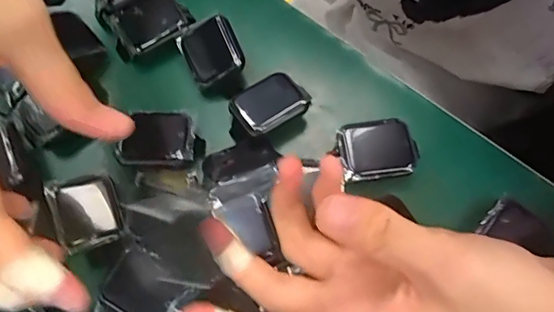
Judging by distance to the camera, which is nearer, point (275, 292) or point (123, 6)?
point (275, 292)

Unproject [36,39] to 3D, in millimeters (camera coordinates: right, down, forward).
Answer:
(-80, -39, 152)

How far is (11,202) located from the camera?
191mm

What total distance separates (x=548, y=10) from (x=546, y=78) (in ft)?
0.142

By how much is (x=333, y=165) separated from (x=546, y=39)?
0.183m

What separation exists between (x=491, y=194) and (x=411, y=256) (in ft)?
0.588

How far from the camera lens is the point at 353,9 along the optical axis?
468 mm

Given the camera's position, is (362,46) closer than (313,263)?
No

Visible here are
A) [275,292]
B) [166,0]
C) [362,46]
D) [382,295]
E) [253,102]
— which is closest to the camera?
[382,295]

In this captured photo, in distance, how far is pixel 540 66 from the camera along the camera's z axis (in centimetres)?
29.1

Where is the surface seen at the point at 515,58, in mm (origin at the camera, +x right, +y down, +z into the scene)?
(160, -66, 305)

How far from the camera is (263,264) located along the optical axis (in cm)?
21.6

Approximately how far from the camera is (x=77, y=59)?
0.289 metres

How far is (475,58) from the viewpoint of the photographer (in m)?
0.336

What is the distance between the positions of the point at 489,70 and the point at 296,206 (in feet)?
0.683

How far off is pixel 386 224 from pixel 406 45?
10.69 inches

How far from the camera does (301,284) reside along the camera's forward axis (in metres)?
0.207

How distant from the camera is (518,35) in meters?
0.296

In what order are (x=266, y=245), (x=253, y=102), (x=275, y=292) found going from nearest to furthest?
1. (x=275, y=292)
2. (x=266, y=245)
3. (x=253, y=102)

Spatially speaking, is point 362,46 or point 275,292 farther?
point 362,46

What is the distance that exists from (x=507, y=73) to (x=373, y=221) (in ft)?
0.697

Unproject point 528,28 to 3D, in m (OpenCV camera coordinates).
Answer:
(0.159, -0.081, 0.287)

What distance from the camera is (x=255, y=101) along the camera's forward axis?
0.906 ft
